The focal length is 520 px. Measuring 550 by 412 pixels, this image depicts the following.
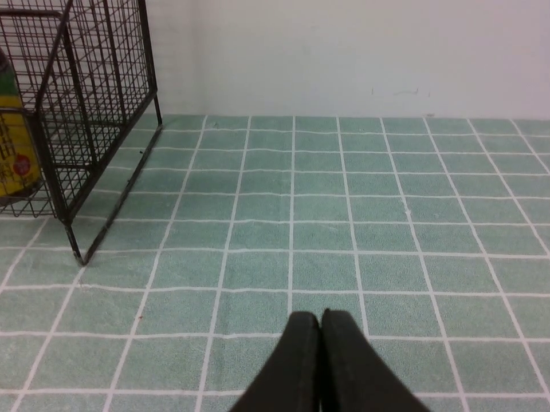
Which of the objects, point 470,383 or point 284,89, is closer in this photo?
point 470,383

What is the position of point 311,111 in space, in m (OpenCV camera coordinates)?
(0.041, -0.105, 0.580)

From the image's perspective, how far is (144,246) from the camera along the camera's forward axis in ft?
1.298

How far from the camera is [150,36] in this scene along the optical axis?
21.15 inches

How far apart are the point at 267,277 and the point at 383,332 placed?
0.295ft

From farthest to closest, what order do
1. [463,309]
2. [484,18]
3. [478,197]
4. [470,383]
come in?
[484,18]
[478,197]
[463,309]
[470,383]

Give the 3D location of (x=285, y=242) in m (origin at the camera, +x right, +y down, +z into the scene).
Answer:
(0.008, 0.028, 0.397)

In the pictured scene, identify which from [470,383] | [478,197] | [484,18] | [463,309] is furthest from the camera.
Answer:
[484,18]

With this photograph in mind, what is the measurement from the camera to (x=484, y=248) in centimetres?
38.8

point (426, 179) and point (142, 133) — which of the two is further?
point (142, 133)

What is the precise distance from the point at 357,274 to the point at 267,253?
2.72 inches

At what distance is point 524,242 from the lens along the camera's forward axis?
1.293ft

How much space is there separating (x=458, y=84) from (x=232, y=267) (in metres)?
0.339

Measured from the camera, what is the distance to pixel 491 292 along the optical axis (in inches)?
13.78

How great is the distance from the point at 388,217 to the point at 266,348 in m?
0.166

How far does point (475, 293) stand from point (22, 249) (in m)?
0.328

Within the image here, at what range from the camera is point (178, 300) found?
1.143 ft

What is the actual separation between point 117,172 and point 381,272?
0.852 feet

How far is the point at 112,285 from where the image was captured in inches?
14.27

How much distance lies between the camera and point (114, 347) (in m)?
0.318

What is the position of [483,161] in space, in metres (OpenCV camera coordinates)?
(0.203, -0.044, 0.497)

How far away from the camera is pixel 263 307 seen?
0.342 m

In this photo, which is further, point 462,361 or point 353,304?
point 353,304
